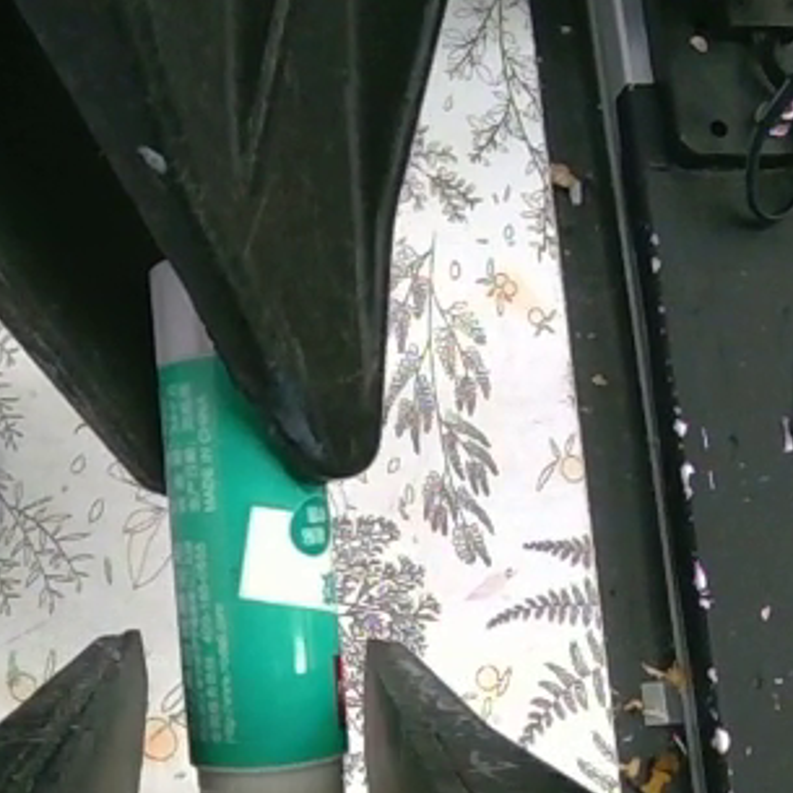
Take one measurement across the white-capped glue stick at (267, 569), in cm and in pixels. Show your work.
True size: about 1.8 cm
Opposite edges: (174, 577), (330, 564)
Size in pixels = sqrt((330 - 174)^2 + (577 - 564)^2) = 157 px
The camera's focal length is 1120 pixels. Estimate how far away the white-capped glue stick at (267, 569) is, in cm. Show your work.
Depth = focal length * true size / size in pixels = 1120 * 1.8 / 157 = 12.8 cm
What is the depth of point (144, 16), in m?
0.095
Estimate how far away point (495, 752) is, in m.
0.102
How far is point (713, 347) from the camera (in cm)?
36.9
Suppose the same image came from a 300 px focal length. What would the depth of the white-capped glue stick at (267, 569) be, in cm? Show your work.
Depth = focal length * true size / size in pixels = 300 * 1.8 / 157 = 3.4 cm
